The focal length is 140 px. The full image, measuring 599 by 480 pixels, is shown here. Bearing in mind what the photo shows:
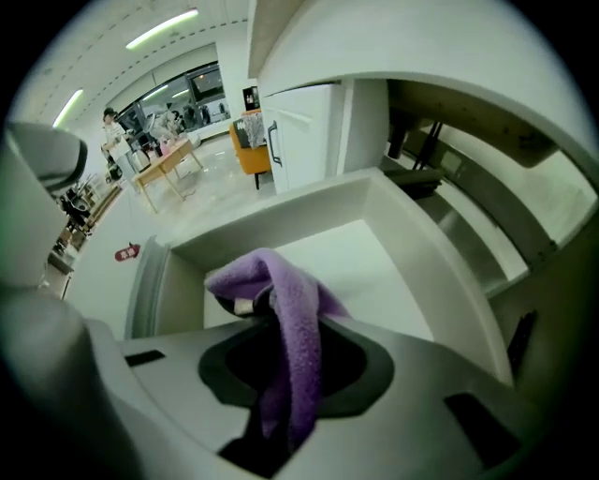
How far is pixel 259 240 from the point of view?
0.136 metres

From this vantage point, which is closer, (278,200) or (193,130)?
(278,200)

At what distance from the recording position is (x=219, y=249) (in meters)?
0.128

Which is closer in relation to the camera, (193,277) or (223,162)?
(193,277)

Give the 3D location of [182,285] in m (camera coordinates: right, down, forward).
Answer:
(-0.116, 0.042, 0.111)

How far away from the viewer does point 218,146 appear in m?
2.163

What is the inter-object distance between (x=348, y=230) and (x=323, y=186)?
60mm

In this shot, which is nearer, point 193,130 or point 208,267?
point 208,267

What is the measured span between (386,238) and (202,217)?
3.976 feet

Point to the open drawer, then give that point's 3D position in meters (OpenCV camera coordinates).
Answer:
(426, 262), at (0.086, 0.014, 0.079)

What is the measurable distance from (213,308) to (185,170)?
99.77 inches

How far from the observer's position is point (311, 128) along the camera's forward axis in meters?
0.122

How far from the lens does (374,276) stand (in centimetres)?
11.8

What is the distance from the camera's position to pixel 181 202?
1.154 m

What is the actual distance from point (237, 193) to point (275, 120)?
970 mm

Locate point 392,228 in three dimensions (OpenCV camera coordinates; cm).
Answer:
(7.7, -1.2, 10.8)

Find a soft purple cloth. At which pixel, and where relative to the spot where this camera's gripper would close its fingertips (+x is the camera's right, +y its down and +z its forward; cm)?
[290,291], offset (0.1, -2.4, -2.6)

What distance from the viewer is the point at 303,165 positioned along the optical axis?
18.7cm

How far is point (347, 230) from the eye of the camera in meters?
0.149
